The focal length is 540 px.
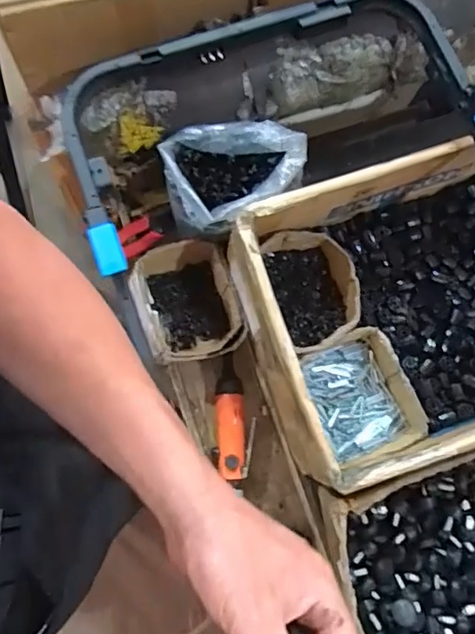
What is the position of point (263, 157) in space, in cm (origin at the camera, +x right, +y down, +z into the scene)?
(3.5, -22.3, 73.3)

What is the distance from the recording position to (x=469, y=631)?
721 millimetres

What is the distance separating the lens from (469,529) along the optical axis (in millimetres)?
723

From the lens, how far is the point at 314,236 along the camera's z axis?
2.475 ft

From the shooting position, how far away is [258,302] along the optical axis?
0.665 meters

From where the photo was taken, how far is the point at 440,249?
2.738 feet

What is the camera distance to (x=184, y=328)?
2.650ft

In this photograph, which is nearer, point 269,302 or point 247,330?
point 269,302

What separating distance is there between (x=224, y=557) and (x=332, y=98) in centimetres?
62.0

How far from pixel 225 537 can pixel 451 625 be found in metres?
0.516

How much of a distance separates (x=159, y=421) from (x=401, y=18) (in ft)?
1.996

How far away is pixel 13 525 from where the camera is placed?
40.7cm

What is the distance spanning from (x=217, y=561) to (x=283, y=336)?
1.136 ft

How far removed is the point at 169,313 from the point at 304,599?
514mm

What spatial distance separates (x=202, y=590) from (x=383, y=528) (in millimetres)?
461

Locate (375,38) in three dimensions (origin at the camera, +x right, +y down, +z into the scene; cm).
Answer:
(17.6, -36.1, 67.9)

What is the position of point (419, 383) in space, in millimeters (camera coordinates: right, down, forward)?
(245, 85, 764)

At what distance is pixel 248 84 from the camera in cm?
69.0

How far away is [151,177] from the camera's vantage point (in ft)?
3.024
